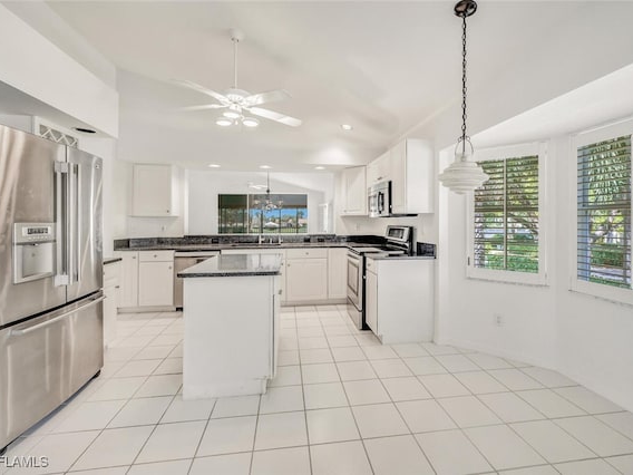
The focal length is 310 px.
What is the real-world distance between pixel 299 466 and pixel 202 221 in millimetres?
4616

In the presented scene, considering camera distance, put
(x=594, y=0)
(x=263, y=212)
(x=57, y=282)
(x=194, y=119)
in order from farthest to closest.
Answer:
(x=263, y=212), (x=194, y=119), (x=57, y=282), (x=594, y=0)

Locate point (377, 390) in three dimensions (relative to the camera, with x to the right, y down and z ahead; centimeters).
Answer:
(46, 114, 231)

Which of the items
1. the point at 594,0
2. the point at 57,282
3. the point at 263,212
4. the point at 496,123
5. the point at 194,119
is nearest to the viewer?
the point at 594,0

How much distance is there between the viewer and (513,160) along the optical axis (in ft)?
9.14

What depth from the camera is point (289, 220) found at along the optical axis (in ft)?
19.0

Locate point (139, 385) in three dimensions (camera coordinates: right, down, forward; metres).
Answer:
(-1.35, 1.13, 2.44)

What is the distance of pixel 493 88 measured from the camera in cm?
239

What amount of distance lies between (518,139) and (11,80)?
11.7 ft

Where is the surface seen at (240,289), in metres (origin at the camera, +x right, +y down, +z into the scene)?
(-0.55, 0.38, 2.28)

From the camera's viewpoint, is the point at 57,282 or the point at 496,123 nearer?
the point at 57,282

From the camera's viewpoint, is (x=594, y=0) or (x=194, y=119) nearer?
(x=594, y=0)

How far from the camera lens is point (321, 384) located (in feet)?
7.96

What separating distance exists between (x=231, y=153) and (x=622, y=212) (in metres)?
4.29

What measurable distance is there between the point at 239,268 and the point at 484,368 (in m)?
2.24

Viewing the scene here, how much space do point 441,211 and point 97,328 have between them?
3.18 m

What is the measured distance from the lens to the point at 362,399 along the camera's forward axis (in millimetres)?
2196

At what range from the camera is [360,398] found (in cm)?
221

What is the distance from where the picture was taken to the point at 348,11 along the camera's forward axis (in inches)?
72.6

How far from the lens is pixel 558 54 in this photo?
5.97 ft

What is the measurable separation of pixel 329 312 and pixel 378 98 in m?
2.84

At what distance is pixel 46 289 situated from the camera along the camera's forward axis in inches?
75.9

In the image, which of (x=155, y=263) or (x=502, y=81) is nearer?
(x=502, y=81)
